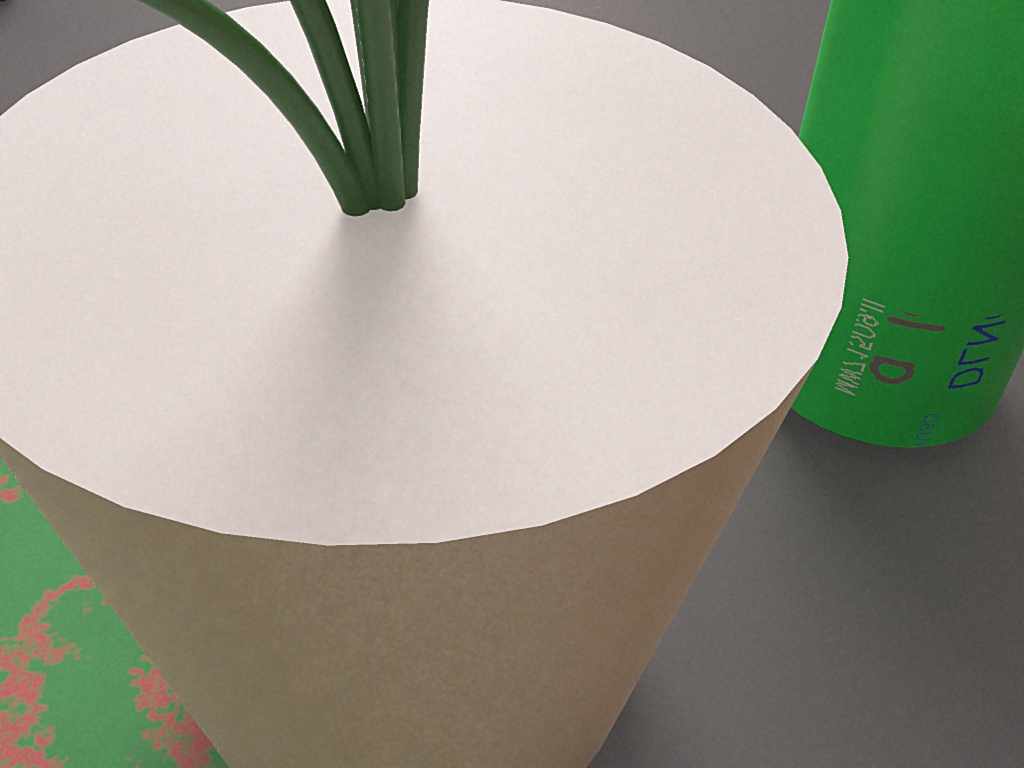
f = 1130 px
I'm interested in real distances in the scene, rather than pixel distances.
The direct distance between the spot at pixel <203, 110> and the spot at pixel <997, 465> works out to 21.1 centimeters.
Measured point to point, the spot at pixel <8, 302> and the spot at pixel <950, 511> are 21.8 centimeters apart.
Comparing how far the spot at pixel <203, 110> and the spot at pixel <997, 465> are from the camera, the nearer is the spot at pixel <203, 110>.
Seen from the camera, the spot at pixel <850, 293> lies at a depth of 25.6 centimeters.
The spot at pixel <870, 261> appears at a camera distance of 24.8 centimeters.
The distance separating the spot at pixel <870, 261> and the spot at pixel <850, 293> is roughly 1.0 centimeters.
